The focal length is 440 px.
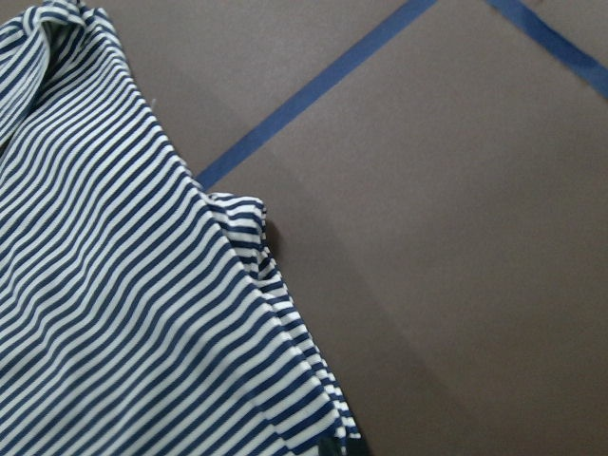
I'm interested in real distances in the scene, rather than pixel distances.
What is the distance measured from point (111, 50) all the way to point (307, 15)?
0.345 ft

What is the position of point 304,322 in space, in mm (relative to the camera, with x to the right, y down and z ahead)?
(0, 41, 188)

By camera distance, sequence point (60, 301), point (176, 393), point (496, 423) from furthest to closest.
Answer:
1. point (60, 301)
2. point (176, 393)
3. point (496, 423)

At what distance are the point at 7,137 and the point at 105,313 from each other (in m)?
0.12

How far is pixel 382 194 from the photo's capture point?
19.3 cm

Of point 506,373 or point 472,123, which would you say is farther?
point 472,123

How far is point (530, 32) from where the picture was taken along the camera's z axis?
193 millimetres

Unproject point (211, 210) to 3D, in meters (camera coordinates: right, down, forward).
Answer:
(-0.041, -0.007, 0.193)

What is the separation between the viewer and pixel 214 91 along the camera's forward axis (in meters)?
0.23

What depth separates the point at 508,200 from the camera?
18.0 cm

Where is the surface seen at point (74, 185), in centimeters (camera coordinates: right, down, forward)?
(-11.3, -2.0, 21.5)

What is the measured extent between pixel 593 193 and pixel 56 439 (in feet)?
0.82

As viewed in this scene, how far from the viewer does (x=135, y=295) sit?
195 millimetres

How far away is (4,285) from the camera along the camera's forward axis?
8.64 inches

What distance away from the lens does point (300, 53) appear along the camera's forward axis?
0.22 metres

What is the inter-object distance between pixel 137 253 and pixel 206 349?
0.06 m

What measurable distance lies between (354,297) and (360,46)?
0.12 metres

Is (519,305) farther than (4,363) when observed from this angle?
No

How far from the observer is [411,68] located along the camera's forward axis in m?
0.20

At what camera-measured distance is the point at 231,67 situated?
0.23 meters

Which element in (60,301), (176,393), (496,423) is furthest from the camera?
(60,301)

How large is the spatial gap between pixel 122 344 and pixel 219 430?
2.30 inches
